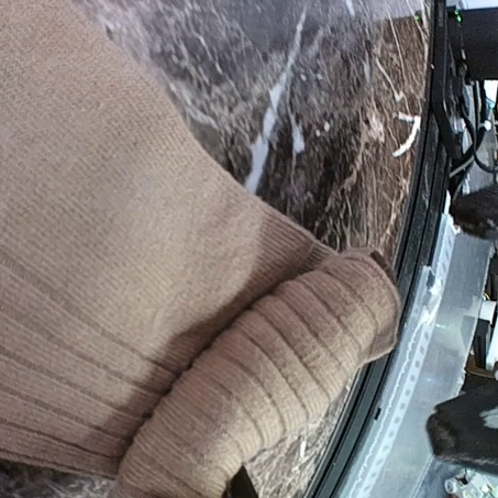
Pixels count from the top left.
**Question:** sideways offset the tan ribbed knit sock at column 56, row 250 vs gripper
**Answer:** 2.6 centimetres to the left

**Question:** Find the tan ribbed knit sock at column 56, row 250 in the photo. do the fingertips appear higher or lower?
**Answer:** lower

